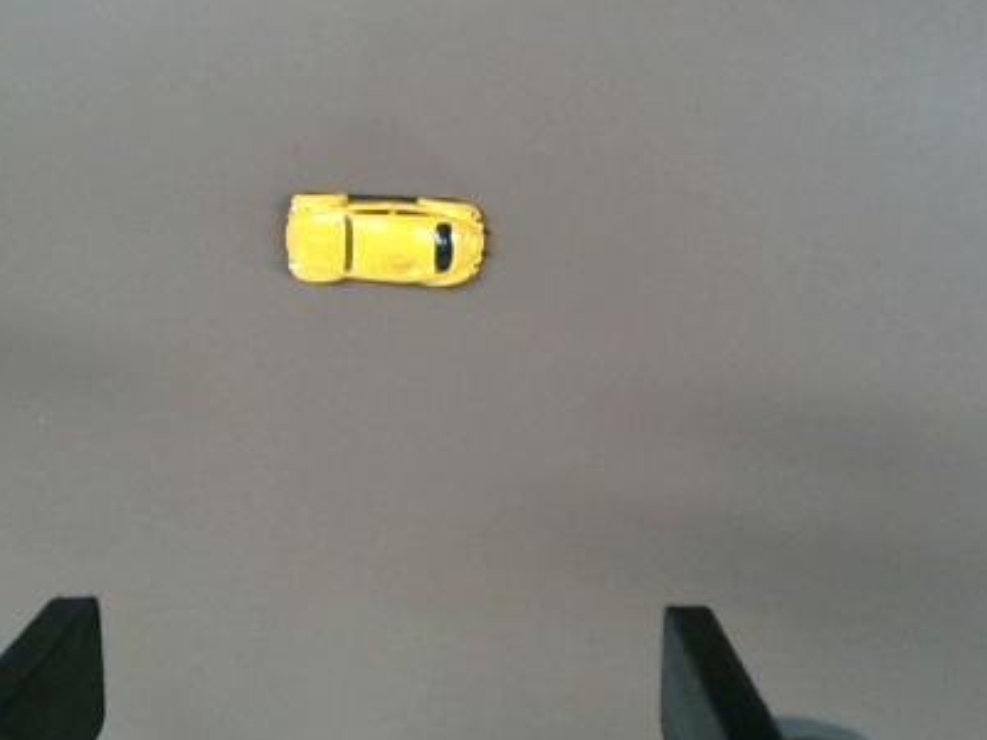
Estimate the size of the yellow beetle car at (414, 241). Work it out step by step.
Actual size ≈ 10.4 cm
Endpoints: (286, 236), (484, 244)
Apparent size = sqrt((484 - 286)^2 + (244 - 236)^2) = 198 px
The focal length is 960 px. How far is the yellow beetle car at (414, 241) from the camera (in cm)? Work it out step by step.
Depth = focal length * actual size / apparent size = 960 * 10.4 / 198 = 50.4 cm
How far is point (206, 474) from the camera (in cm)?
55.9
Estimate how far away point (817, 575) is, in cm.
54.6
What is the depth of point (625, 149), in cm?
50.9
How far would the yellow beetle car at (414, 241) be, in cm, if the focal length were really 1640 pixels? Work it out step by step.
Depth = focal length * actual size / apparent size = 1640 * 10.4 / 198 = 86.1 cm
